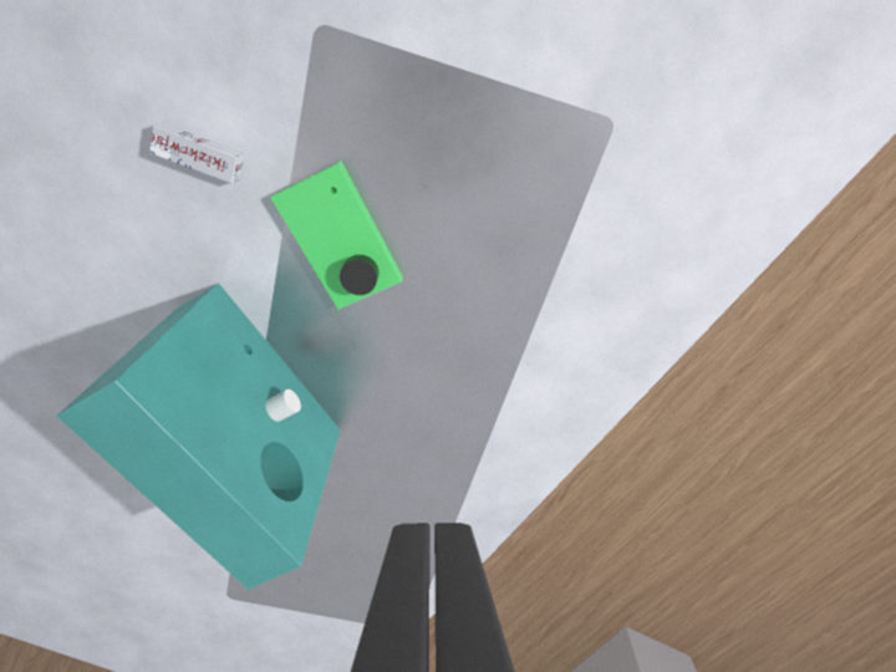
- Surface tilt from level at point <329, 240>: 0 degrees
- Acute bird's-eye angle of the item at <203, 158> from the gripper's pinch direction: 21 degrees
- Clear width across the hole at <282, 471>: 0.05 meters
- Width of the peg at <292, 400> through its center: 0.02 meters
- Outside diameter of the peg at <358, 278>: 0.03 meters
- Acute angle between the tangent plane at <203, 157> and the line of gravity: 90 degrees
